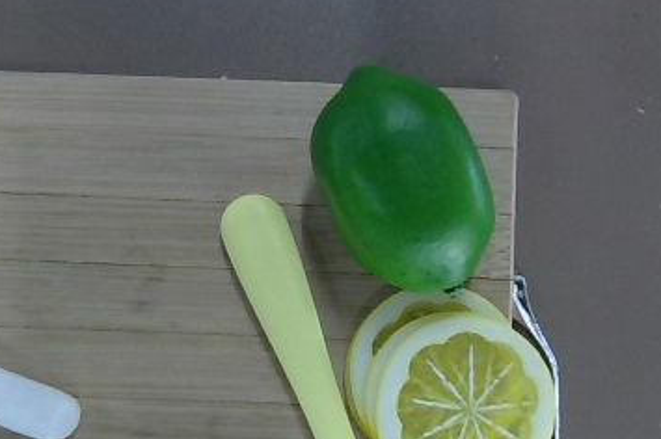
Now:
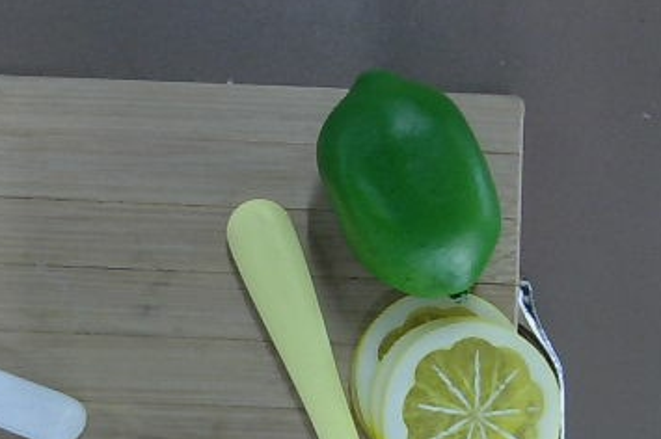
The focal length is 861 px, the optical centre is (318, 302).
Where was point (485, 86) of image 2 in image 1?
[479, 81]
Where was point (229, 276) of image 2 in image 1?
[224, 271]
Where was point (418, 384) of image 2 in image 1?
[412, 378]
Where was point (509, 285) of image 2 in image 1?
[503, 280]
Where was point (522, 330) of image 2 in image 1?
[516, 324]
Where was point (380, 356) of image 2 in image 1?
[375, 351]
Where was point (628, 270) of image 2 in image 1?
[623, 265]
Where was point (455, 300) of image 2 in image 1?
[449, 295]
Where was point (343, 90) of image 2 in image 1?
[337, 85]
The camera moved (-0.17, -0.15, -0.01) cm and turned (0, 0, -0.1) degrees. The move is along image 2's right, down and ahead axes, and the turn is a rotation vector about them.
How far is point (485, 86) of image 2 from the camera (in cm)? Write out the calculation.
Same point in image 1: (479, 81)
Lens distortion: small
With the camera's turn undone = (479, 81) rotated by (0, 0, 0.1) degrees = (479, 81)
Disparity in x = 479 - 485 = -6 px, too small to triangulate
Depth by eye ~ 31.0 cm
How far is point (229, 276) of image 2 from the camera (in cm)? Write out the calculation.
Same point in image 1: (224, 271)
Lens distortion: small
With the camera's turn undone = (224, 271) rotated by (0, 0, 0.1) degrees = (224, 271)
Disparity in x = 224 - 229 = -5 px, too small to triangulate
Depth by eye ~ 29.0 cm
